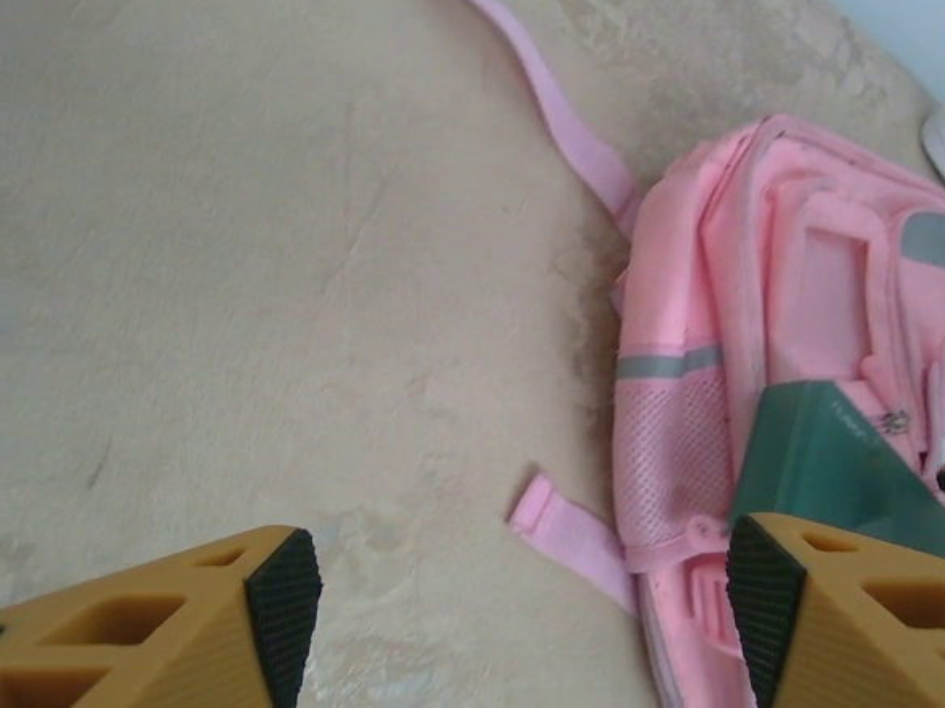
Prompt: Assuming grippers parked at each side edge of the image and the closer one picks things up, will the left gripper pick up the grey strip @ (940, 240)?
(1) yes (2) no
Response: 2

Prompt: Would the grey strip survive a crop that discards everything to the left of the gripper?
(1) yes (2) no
Response: 1

